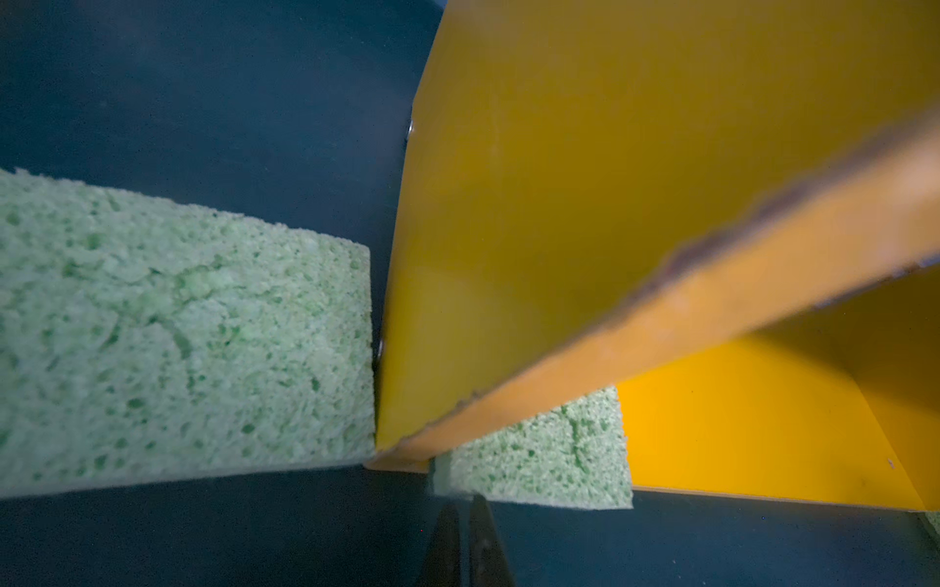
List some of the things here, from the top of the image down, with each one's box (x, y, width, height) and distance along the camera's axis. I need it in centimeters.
green sponge: [0, 170, 375, 325], 7.7 cm
green sponge: [431, 387, 201, 122], 10.6 cm

